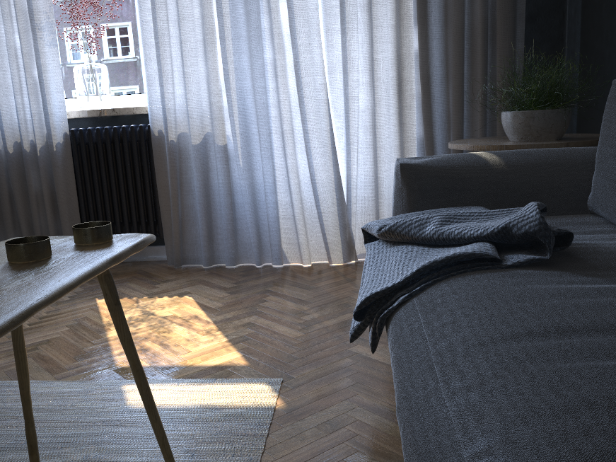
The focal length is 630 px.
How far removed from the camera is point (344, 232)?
3155 mm

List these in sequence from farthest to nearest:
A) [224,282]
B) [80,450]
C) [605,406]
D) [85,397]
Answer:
1. [224,282]
2. [85,397]
3. [80,450]
4. [605,406]

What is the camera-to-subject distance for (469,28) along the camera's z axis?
9.73 ft

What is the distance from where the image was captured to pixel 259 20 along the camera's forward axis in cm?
298

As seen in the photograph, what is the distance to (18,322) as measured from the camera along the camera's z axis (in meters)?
0.74

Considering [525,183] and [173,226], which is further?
[173,226]

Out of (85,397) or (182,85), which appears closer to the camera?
(85,397)

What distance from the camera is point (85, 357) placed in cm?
207

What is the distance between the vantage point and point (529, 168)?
6.29 feet

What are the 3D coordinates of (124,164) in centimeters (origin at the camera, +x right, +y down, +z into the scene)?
(-97, -35, 329)

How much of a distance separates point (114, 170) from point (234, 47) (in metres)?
0.90

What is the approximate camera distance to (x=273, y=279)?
2.93 meters

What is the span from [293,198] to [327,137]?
1.10ft

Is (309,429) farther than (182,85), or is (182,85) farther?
(182,85)

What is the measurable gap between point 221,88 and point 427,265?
6.66ft

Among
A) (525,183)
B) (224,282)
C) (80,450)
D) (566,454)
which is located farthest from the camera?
(224,282)

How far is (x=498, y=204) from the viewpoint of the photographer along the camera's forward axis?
192cm

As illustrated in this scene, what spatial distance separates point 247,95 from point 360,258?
39.0 inches

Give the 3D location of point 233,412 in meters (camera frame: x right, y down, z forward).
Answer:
(-0.19, 0.47, 1.62)

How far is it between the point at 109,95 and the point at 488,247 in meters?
2.61

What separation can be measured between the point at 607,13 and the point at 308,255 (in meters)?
1.66

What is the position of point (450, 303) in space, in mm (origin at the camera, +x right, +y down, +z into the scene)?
(268, 136, 1187)

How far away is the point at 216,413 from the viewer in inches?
63.7
